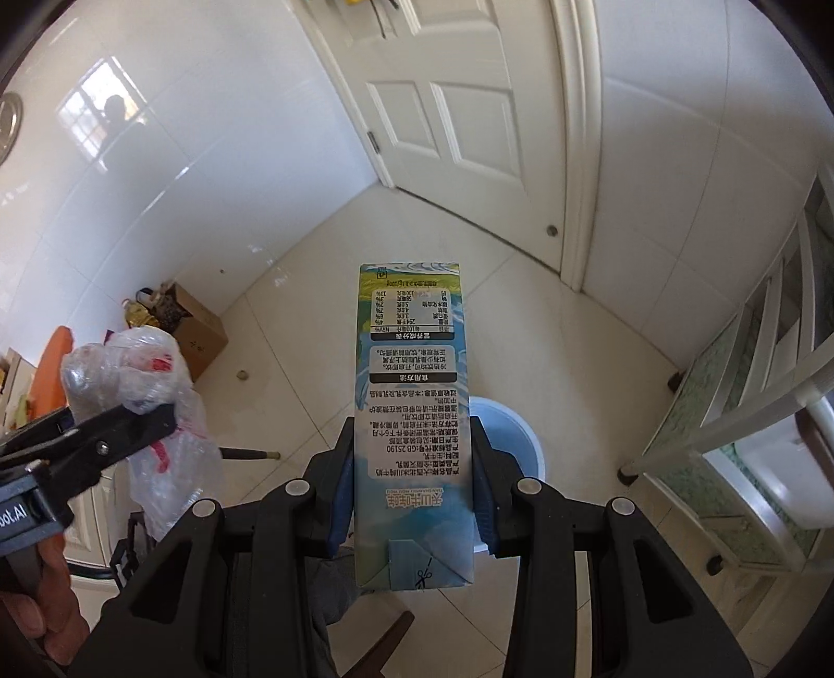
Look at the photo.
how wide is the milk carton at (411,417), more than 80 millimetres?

no

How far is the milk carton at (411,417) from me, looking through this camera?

10.1 centimetres

